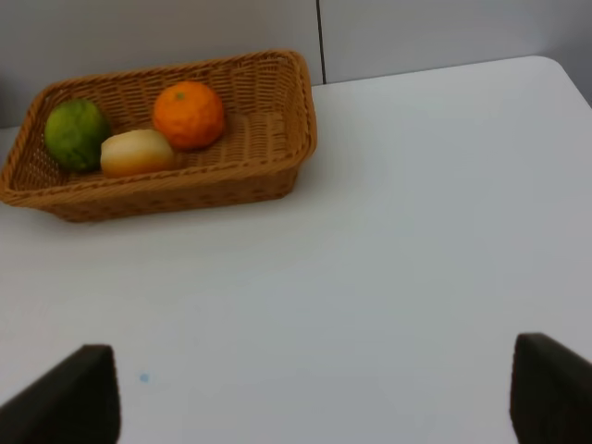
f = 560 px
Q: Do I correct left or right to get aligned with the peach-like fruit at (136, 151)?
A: Left.
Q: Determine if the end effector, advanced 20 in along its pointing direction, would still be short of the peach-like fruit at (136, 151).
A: No.
